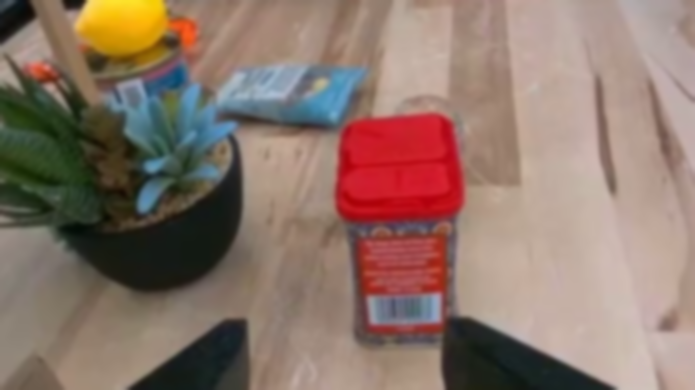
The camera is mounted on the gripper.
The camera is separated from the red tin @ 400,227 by 230 millimeters.
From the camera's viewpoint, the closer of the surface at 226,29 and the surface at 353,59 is the surface at 353,59.
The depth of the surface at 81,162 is 264 millimeters.
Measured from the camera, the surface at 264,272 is 326 millimeters away.
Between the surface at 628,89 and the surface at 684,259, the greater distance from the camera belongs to the surface at 628,89.
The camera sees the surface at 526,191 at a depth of 360 millimeters.
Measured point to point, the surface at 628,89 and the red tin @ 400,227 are 280 millimeters apart.
